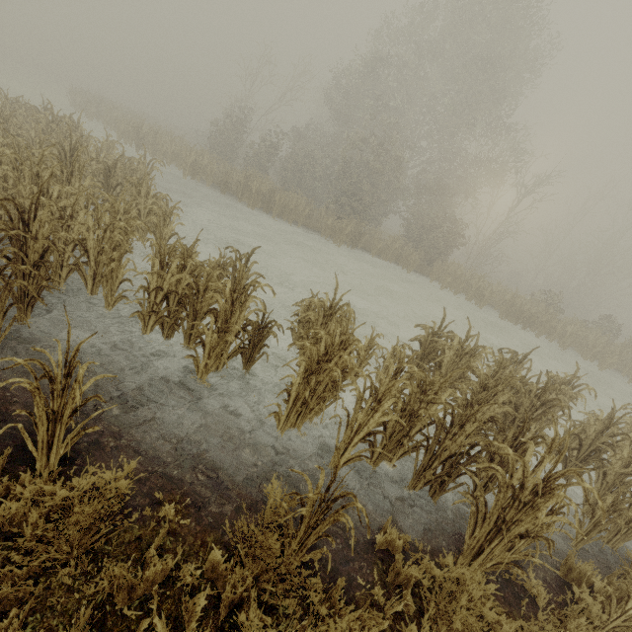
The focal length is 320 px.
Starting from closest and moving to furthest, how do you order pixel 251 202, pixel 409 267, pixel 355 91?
1. pixel 251 202
2. pixel 409 267
3. pixel 355 91

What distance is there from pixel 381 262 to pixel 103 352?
18.6 meters

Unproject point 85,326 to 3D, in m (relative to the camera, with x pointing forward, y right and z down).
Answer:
(4.91, -3.58, 0.16)

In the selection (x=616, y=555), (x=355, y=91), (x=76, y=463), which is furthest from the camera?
(x=355, y=91)

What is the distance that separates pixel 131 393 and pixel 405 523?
3890 millimetres

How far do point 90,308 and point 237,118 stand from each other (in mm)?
25645

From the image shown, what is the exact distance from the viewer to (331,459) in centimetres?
430

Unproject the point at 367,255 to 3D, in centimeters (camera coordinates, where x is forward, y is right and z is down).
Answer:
(2127, 349, -409)

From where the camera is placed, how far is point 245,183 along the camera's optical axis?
1931 cm

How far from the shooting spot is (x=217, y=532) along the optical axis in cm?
303

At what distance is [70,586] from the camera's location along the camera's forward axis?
2334 mm

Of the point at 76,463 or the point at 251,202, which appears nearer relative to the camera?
the point at 76,463

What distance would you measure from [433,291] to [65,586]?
1948cm

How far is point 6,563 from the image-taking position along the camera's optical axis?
7.56ft

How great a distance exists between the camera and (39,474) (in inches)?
113

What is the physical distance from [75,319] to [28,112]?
1184cm

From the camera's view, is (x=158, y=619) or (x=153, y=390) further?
(x=153, y=390)

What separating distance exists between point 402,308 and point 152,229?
31.8 feet

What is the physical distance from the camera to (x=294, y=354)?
265 inches

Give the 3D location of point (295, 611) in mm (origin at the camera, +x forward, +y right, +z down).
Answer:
(2723, -174, 2548)

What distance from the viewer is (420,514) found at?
4.21m

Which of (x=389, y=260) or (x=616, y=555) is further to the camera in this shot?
(x=389, y=260)

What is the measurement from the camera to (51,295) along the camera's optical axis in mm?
5203
